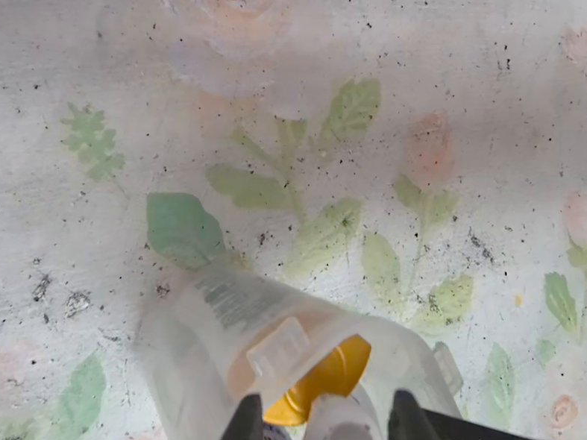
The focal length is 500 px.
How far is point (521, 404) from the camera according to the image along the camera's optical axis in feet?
1.22

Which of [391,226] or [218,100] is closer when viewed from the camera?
[218,100]

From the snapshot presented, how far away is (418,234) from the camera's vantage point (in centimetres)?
32.2

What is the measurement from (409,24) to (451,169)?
9.5 cm

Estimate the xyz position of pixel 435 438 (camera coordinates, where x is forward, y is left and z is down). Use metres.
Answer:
(0.085, -0.023, 0.032)

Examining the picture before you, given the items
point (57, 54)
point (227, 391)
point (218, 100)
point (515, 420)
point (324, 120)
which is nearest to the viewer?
point (227, 391)

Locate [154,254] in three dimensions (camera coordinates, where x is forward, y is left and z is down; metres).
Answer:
(0.255, 0.067, 0.014)

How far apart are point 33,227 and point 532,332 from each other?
331mm

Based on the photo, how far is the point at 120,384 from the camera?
25.4 centimetres

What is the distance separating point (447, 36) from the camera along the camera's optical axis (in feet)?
1.06

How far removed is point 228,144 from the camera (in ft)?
0.87

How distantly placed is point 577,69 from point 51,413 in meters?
0.41

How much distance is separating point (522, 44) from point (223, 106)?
239 mm

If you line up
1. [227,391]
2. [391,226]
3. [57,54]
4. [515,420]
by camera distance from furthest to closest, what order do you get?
[515,420] → [391,226] → [57,54] → [227,391]

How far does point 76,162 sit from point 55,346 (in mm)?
76

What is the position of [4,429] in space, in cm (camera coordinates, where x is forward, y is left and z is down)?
(23.6, 12.0, 8.0)

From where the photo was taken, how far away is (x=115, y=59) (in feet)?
0.79

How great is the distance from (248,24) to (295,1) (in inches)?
1.29

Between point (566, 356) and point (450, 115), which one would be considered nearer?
point (450, 115)

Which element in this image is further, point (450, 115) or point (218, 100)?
point (450, 115)

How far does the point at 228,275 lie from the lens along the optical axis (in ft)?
0.86

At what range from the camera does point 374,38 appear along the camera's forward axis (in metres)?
0.30

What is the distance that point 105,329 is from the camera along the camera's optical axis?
249 millimetres
